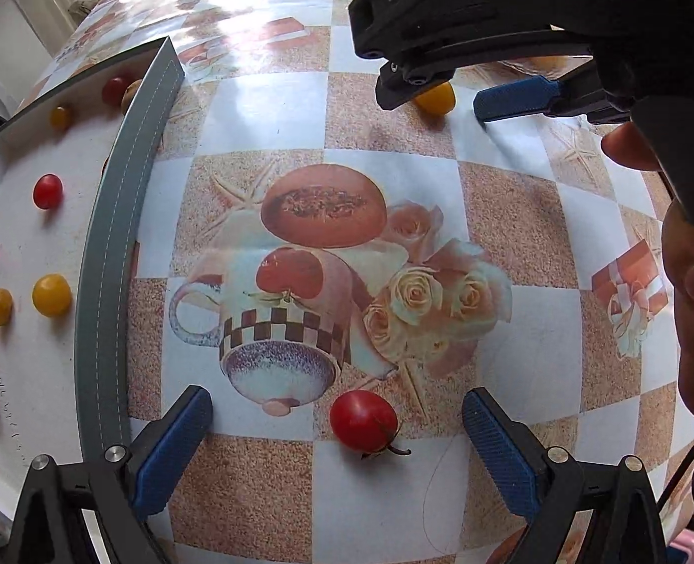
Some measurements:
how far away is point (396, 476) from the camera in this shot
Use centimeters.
10.4 cm

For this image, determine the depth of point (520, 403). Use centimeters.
11.3 cm

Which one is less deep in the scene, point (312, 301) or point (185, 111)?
point (312, 301)

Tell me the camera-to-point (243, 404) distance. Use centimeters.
10.8 cm

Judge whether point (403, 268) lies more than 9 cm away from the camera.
yes

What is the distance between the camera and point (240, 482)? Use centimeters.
10.0 cm

